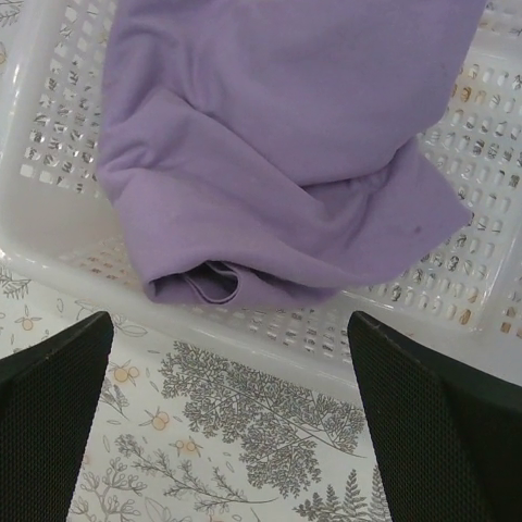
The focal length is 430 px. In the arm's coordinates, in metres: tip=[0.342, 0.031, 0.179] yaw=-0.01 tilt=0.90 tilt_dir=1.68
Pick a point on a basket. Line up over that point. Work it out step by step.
Basket: at (499, 288)
Going straight down, the gripper lands at: (252, 306)
Error right in the picture ≈ 0.156 m
Error up in the picture ≈ 0.007 m
Picture right, in the arm's axes = (cos(yaw), sin(yaw)) = (cos(-0.01), sin(-0.01)) = (1.000, -0.010)
Picture up, in the arm's axes = (-sin(yaw), cos(yaw)) = (0.010, 1.000)
Move = error right × picture right + error up × picture up = 0.156 × (1.000, -0.010) + 0.007 × (0.010, 1.000) = (0.156, 0.005) m
New position = tip + move = (0.342, 0.031) + (0.156, 0.005) = (0.498, 0.036) m
Distance to move = √(0.156² + 0.005²) = 0.156 m
Lined up before moving (within 0.02 m)? 0.156 ≥ 0.02, so no
